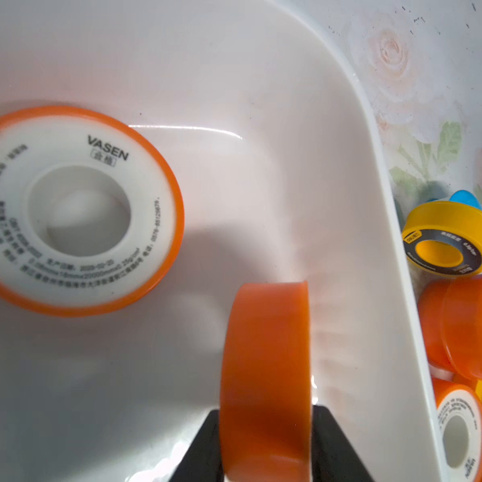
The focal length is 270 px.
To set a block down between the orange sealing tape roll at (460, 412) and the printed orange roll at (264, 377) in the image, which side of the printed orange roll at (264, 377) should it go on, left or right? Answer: right
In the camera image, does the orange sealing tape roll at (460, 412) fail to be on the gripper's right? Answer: no
